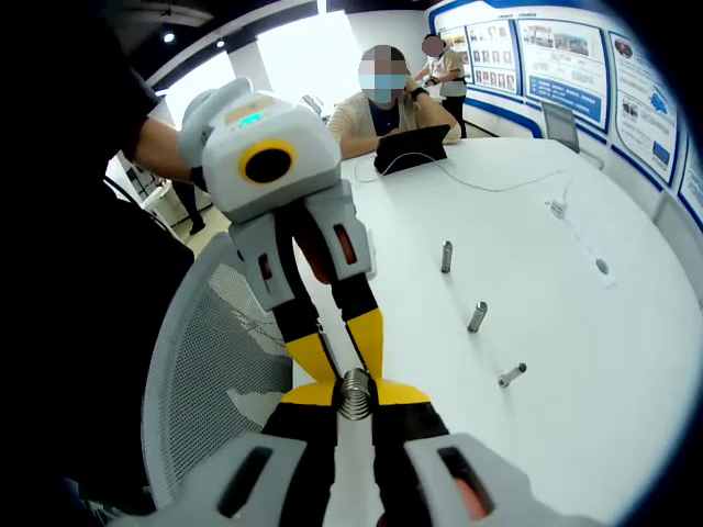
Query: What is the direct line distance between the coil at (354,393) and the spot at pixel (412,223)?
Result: 38.8cm
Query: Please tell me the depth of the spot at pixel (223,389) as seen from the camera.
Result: 24.8cm
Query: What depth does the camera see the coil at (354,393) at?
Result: 10.0cm
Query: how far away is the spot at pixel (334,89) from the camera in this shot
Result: 322.1cm
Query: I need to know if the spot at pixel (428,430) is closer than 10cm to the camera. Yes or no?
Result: Yes
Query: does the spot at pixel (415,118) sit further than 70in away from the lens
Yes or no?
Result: No
